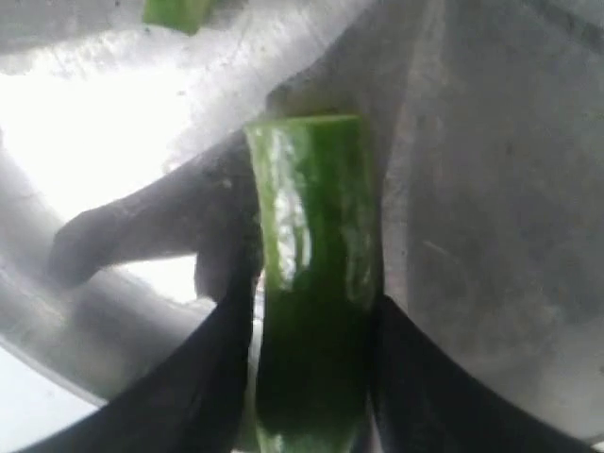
the vegetable at [311, 209] separation from fingertips:
0.04 m.
the plate at [500, 189] left/right of gripper:
Right.
Cam view up-or-down from the gripper axis for the plate at [500, 189]:
Up.
